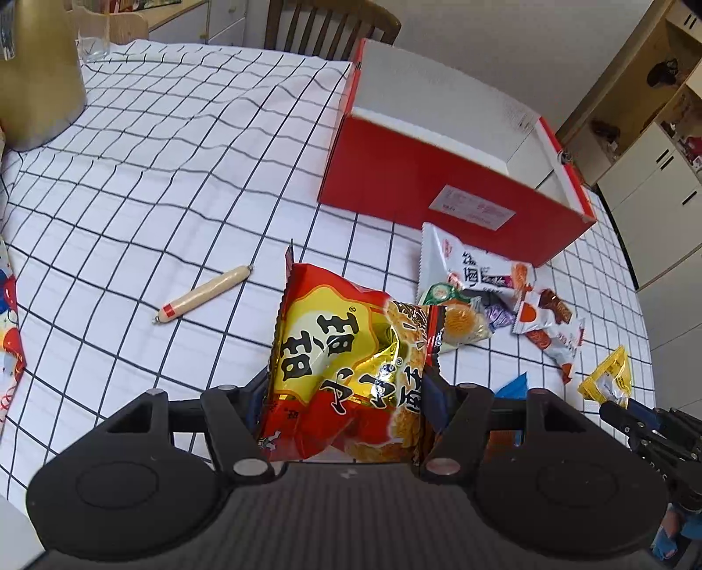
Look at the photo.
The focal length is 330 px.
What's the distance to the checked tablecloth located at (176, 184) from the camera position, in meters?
0.277
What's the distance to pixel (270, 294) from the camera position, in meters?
0.257
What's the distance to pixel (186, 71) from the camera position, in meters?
0.369
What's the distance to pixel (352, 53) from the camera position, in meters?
0.892
